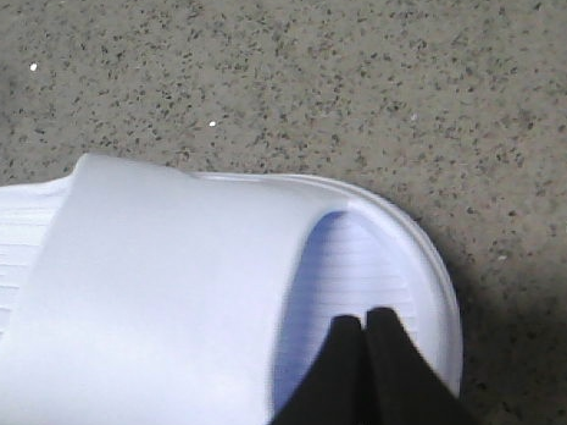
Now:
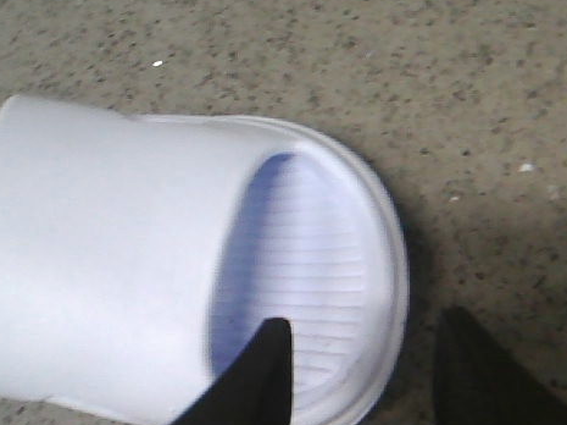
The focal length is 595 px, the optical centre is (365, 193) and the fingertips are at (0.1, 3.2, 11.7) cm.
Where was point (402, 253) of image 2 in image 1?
[456, 310]
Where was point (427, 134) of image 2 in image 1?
[473, 195]
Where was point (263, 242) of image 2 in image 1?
[318, 295]
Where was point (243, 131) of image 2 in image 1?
[298, 189]
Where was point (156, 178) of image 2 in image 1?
[220, 233]
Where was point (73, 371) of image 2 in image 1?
[142, 414]
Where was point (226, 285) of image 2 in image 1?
[285, 336]
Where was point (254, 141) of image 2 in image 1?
[309, 199]
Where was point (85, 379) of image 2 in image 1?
[154, 422]
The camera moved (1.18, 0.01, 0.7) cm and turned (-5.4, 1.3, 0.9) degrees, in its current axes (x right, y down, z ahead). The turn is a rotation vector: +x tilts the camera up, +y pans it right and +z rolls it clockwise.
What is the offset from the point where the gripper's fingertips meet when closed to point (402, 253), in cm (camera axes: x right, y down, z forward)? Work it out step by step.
In image 1: (456, 310)
Lens distortion: small
Corrected for the turn = (456, 310) rotated by (5.4, -1.3, -0.9) degrees = (442, 251)
Disparity in x = 442 - 402 = 40 px
Pixels from centre = 442 - 365 = 77 px
Depth = (focal length × move right - pixels from centre × move ahead) / disparity = (595 × 1.18 - 77 × 0.7) / 40 = (702.1 - 53.9) / 40 = 648.2 / 40 = 16.2 cm
Right of the camera = (x - centre x) × depth / focal length = (402 - 365) × 16.2 / 595 = 1.0 cm
Down from the camera = (y - centre y) × depth / focal length = (253 - 193) × 16.2 / 595 = 1.6 cm
From the fingertips = (right, down, depth) - fingertips = (1.0, 1.6, 16.2) - (0.1, 3.2, 11.7) = (0.9, -1.6, 4.5) cm
Is that point where the fingertips would close? no
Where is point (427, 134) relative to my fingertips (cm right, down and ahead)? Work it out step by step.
In image 1: (473, 195)
Lens distortion: small
Corrected for the turn = (473, 195) rotated by (5.4, -1.3, -0.9) degrees = (459, 137)
Disparity in x = 459 - 427 = 32 px
Pixels from centre = 459 - 365 = 94 px
Depth = (focal length × move right - pixels from centre × move ahead) / disparity = (595 × 1.18 - 94 × 0.7) / 32 = (702.1 - 65.8) / 32 = 636.3 / 32 = 19.9 cm
Right of the camera = (x - centre x) × depth / focal length = (427 - 365) × 19.9 / 595 = 2.1 cm
Down from the camera = (y - centre y) × depth / focal length = (134 - 193) × 19.9 / 595 = -2.0 cm
From the fingertips = (right, down, depth) - fingertips = (2.1, -2.0, 19.9) - (0.1, 3.2, 11.7) = (2.0, -5.2, 8.2) cm
Is that point where the fingertips would close? no
